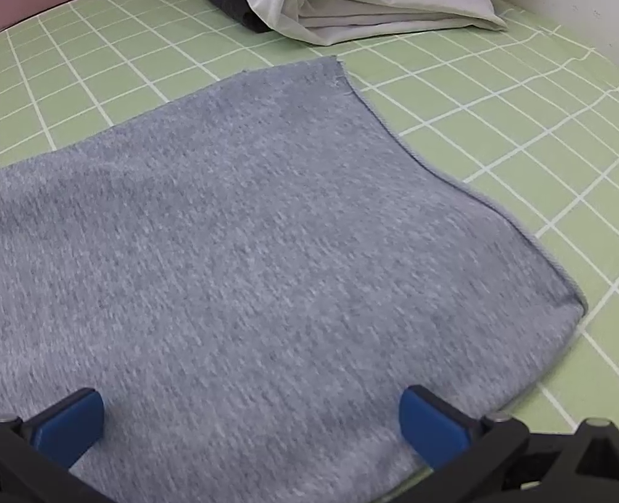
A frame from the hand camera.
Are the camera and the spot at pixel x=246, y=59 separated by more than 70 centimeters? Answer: No.
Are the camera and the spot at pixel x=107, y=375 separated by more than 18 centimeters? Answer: No.
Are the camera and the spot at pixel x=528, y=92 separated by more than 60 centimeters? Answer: No.
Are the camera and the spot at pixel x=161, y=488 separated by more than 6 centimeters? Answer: Yes.
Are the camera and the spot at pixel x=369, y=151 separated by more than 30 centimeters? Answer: No.
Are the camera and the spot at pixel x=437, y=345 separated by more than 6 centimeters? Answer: Yes.
